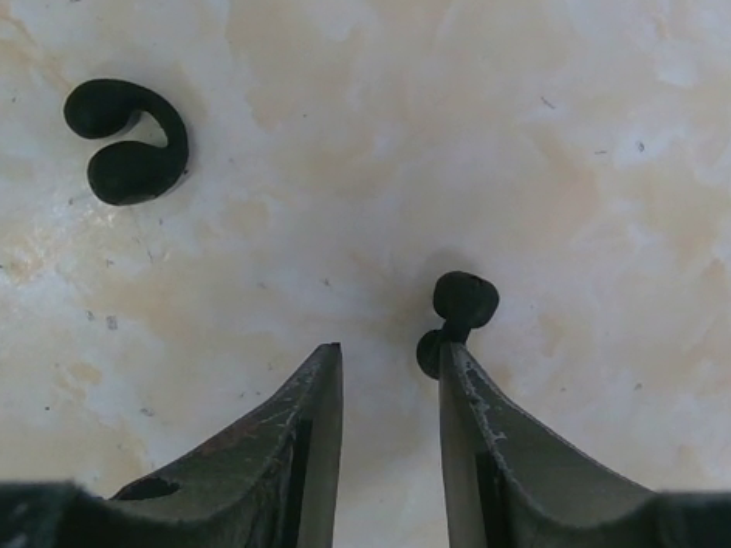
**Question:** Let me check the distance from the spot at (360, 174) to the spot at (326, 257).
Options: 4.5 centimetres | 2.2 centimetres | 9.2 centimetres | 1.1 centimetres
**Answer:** 2.2 centimetres

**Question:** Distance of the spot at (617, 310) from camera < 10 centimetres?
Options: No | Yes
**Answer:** No

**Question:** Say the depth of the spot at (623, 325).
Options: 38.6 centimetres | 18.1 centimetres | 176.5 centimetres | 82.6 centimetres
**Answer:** 18.1 centimetres

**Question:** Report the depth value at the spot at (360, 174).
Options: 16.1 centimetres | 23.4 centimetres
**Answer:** 16.1 centimetres

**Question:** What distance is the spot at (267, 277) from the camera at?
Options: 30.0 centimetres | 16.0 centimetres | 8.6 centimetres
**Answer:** 16.0 centimetres

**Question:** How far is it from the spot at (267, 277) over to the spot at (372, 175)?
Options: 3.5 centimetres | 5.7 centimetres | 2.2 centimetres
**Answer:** 3.5 centimetres

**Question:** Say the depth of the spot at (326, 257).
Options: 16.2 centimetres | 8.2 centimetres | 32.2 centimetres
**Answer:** 16.2 centimetres

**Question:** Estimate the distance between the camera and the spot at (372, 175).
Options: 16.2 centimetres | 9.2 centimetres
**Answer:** 16.2 centimetres

